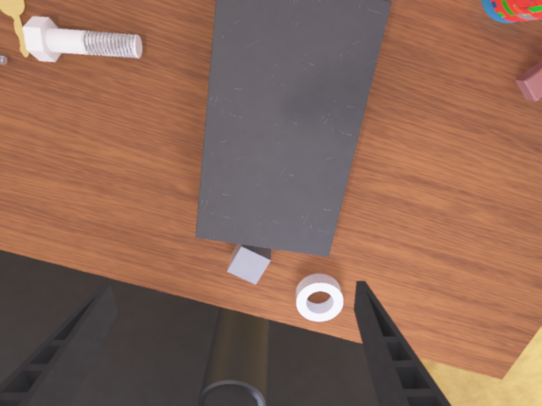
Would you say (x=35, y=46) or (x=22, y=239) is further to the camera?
(x=22, y=239)

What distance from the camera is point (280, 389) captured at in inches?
28.20

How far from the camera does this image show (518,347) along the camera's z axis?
18.45 inches

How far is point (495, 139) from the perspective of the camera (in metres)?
0.370

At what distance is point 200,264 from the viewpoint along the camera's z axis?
431 millimetres

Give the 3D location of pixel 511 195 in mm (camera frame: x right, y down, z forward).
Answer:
(252, -8, 392)

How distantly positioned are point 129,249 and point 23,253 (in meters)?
0.125

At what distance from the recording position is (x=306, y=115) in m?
0.320

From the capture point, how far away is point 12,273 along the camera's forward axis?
0.778 m

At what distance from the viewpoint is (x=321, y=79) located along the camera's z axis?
30.9 centimetres

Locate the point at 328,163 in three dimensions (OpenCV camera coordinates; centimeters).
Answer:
(5.1, -3.5, 33.6)

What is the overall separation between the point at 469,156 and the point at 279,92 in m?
0.209

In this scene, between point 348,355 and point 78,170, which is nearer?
point 78,170

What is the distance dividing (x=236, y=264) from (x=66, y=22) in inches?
10.90

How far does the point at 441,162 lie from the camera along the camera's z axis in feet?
1.247

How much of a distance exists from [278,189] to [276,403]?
0.510m

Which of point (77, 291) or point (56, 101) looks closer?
point (56, 101)
